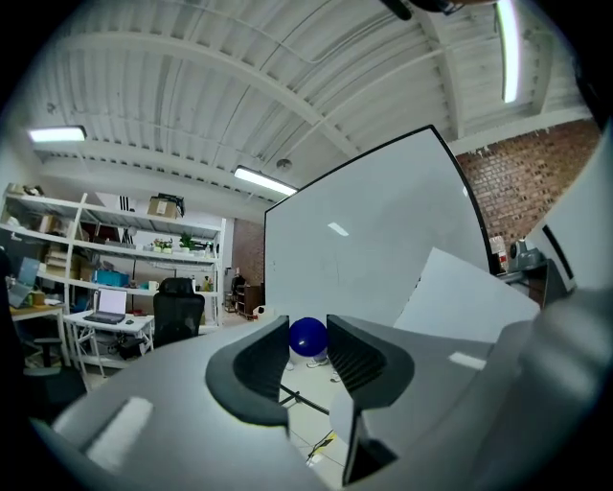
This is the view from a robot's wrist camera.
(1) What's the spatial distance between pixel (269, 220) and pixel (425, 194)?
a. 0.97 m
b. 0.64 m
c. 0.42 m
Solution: a
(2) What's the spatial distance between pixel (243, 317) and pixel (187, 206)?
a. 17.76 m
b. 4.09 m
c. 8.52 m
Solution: b
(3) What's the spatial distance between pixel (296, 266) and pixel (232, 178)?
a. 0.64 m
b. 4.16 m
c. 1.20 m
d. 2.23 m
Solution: d
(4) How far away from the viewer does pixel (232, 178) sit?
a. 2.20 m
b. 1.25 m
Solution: a
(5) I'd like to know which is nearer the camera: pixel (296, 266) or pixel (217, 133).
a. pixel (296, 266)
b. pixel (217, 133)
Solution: a
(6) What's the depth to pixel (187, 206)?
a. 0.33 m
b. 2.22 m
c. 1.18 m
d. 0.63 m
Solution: b
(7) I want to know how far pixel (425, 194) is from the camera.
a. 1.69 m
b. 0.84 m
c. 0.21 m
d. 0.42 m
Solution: d
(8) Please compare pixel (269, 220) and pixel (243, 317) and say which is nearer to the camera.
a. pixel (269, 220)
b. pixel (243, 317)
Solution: a
